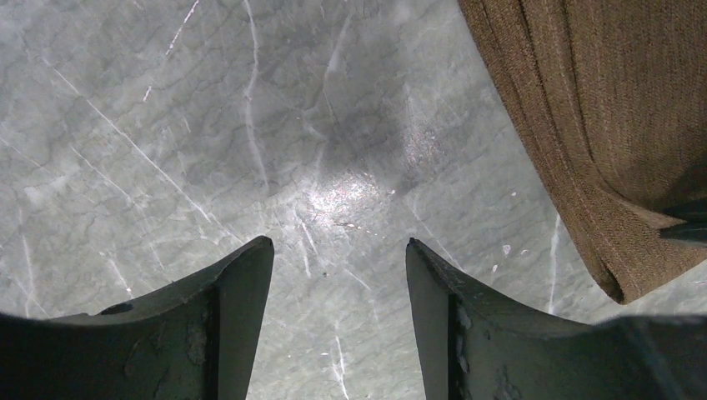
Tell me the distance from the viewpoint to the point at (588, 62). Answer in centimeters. 14.3
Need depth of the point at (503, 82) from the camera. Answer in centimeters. 14.7
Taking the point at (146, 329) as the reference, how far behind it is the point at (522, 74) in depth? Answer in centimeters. 8.5
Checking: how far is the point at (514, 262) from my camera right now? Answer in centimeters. 19.5
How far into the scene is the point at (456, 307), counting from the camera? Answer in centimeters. 8.0
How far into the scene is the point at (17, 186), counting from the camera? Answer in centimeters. 16.2
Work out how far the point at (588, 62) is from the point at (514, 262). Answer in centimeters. 10.3
